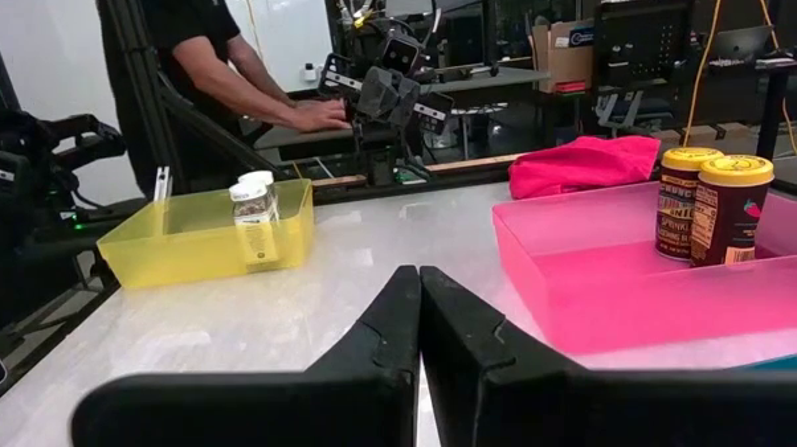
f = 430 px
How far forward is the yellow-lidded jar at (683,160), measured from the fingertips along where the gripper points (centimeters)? Around 30.2 cm.
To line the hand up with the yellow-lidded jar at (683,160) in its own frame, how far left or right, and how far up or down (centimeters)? Right by 27.7 cm / down by 4.2 cm.
